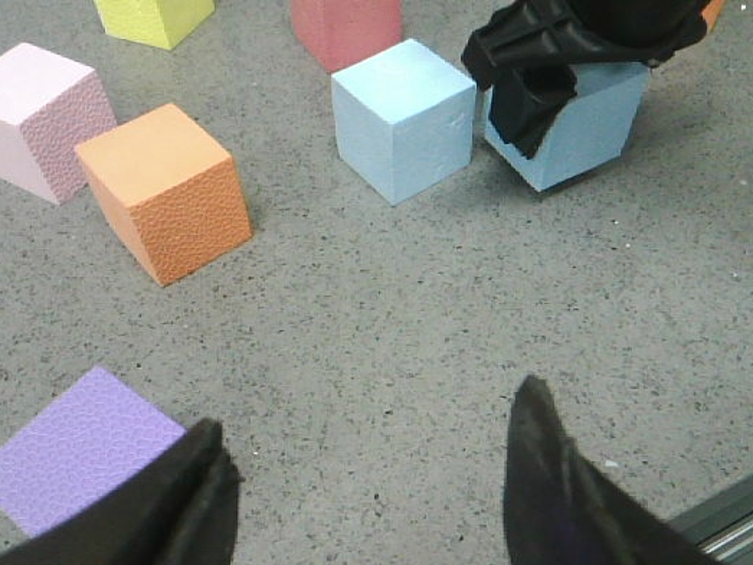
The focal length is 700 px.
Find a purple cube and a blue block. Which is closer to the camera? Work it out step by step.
Purple cube: pixel (100, 431), depth ~ 26.6 cm
Blue block: pixel (403, 104), depth ~ 38.5 cm
Compare the depths: 26.6 < 38.5
Answer: purple cube
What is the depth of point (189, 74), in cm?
51.3
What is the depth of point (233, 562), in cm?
29.2
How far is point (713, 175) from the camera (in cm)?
42.6
